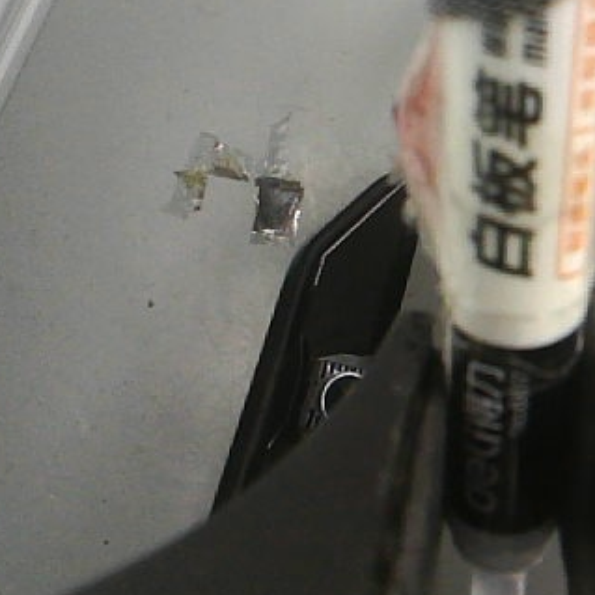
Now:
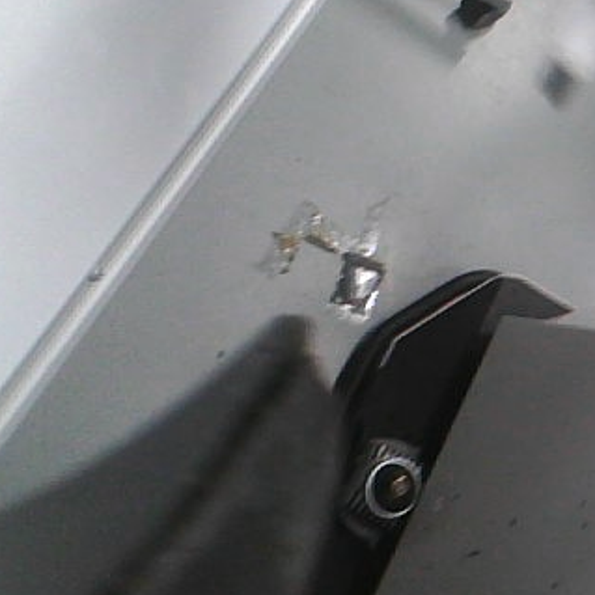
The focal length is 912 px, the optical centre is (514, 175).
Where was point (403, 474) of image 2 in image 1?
[353, 380]
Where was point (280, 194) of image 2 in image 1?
[175, 131]
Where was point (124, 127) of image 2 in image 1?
out of view
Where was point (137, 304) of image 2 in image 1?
[49, 273]
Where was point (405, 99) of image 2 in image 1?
[287, 6]
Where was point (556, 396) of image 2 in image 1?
hidden
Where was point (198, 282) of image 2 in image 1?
[109, 238]
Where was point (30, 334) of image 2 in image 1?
out of view
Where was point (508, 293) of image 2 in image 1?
hidden
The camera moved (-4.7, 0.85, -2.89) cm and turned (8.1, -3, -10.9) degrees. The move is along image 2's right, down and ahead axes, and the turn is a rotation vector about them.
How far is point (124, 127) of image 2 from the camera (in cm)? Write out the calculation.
Same point in image 1: out of view, so can't triangulate
Estimated depth ≈ 32.8 cm
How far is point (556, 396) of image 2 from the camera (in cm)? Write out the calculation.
Same point in image 1: hidden, so can't triangulate
Estimated depth ≈ 77.7 cm
